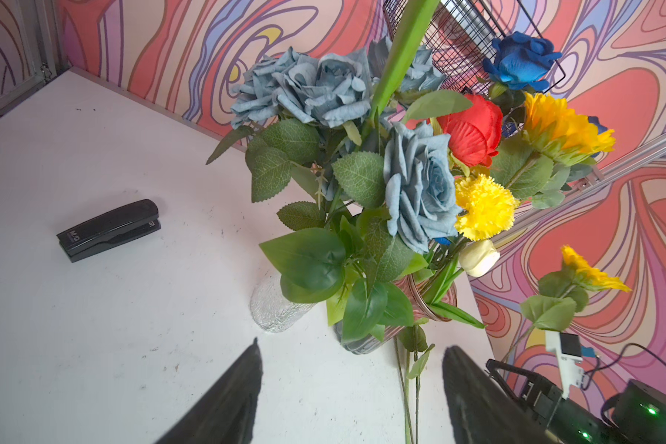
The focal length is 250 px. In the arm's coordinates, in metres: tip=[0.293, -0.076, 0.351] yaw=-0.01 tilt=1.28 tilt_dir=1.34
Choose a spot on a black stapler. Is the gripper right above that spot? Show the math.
Black stapler: at (131, 221)
Where the gripper would land: (182, 427)
Error right in the image ≈ -0.152 m
Error up in the image ≈ 0.196 m
Image right, in the arm's axes = (cos(yaw), sin(yaw)) = (cos(-0.01), sin(-0.01)) = (1.000, -0.010)
Image up, in the arm's axes = (-sin(yaw), cos(yaw)) = (0.010, 1.000)
Move = error right · image right + error up · image up = -0.152 · (1.000, -0.010) + 0.196 · (0.010, 1.000) = (-0.150, 0.198) m
Target = tip + move = (0.293, -0.076) + (-0.150, 0.198) = (0.143, 0.122) m
Length of the move = √((-0.150)² + 0.198²) = 0.248 m
Lined up (within 0.02 m)? 0.248 ≥ 0.02, so no
